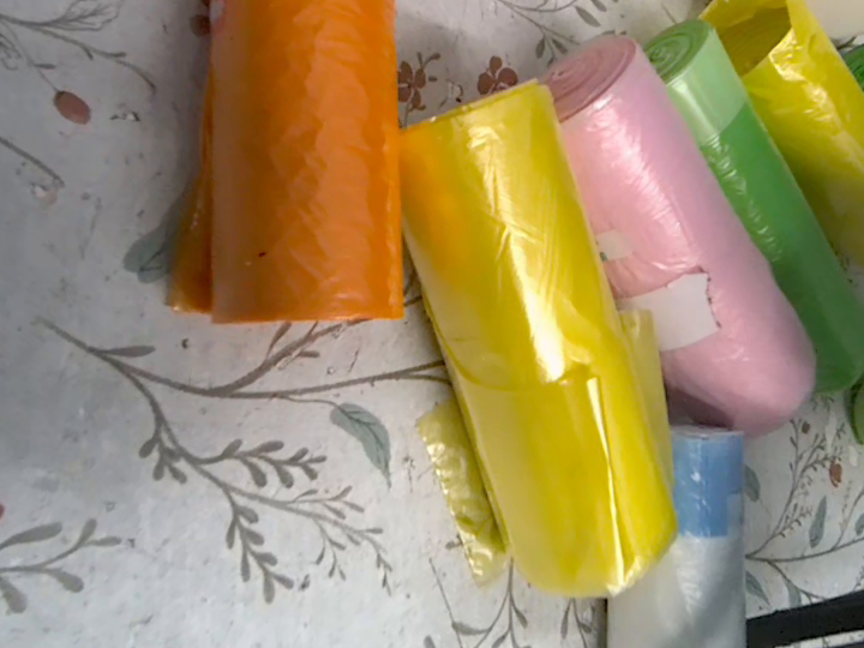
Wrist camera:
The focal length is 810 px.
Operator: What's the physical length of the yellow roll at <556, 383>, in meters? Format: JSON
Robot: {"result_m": 0.123}
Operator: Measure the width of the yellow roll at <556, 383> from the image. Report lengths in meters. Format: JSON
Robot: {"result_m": 0.049}
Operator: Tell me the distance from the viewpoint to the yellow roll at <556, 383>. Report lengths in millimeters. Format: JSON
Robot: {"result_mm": 206}
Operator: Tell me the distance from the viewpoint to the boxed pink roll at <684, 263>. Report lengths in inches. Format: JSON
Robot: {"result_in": 9.7}
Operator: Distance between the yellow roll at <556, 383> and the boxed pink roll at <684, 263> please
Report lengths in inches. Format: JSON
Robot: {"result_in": 2.6}
